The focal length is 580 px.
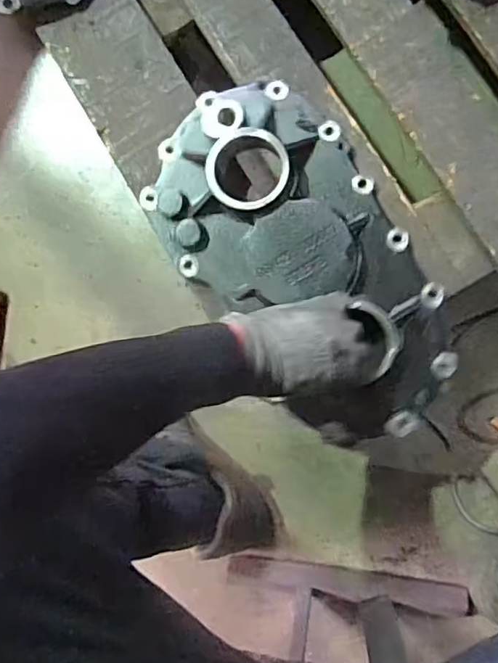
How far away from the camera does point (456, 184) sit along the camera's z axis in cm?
58.8

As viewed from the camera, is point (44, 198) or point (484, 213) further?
point (44, 198)

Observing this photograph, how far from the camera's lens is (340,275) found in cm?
57.5

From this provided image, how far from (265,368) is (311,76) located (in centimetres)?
34.6

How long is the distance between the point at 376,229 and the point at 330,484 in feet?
1.128

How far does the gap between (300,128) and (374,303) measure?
21.1 cm

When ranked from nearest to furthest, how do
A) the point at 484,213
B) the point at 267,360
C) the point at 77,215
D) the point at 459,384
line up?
1. the point at 267,360
2. the point at 484,213
3. the point at 459,384
4. the point at 77,215

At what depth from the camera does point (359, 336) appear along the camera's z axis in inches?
21.38

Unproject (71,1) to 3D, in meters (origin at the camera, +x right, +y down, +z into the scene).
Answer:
(-0.205, -0.390, 0.665)

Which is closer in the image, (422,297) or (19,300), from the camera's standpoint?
(422,297)

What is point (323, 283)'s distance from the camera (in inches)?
22.77

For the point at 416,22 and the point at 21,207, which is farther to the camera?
the point at 21,207

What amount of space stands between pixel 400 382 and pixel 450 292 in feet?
0.370

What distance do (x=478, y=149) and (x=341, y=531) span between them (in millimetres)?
492

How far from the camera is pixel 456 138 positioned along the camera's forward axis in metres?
0.579

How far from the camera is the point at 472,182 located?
581 mm

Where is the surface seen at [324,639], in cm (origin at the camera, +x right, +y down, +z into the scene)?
(9.4, 35.7, 71.5)

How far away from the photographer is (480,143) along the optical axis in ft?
1.898

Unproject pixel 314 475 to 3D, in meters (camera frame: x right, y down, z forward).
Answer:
(0.089, 0.181, 0.761)

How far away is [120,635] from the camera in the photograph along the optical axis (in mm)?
420

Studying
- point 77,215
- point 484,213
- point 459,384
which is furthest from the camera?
point 77,215

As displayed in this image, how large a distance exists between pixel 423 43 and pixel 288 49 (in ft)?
0.504

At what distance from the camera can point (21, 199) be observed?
84.8 centimetres
